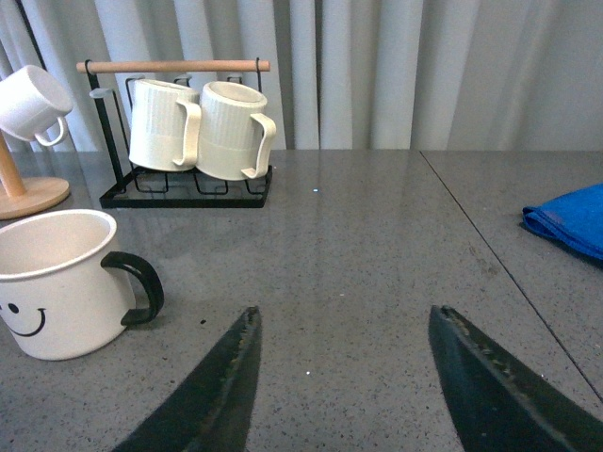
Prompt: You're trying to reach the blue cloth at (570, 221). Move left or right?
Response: My answer: right.

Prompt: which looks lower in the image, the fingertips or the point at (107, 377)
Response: In the image, the point at (107, 377) appears lower than the fingertips.

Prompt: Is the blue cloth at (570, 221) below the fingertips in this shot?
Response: Nope.

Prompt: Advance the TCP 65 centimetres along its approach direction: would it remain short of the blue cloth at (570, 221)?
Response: Nope

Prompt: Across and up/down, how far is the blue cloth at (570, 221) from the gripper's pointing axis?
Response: The gripper should go 28.1 centimetres to the right and 12.3 centimetres down.

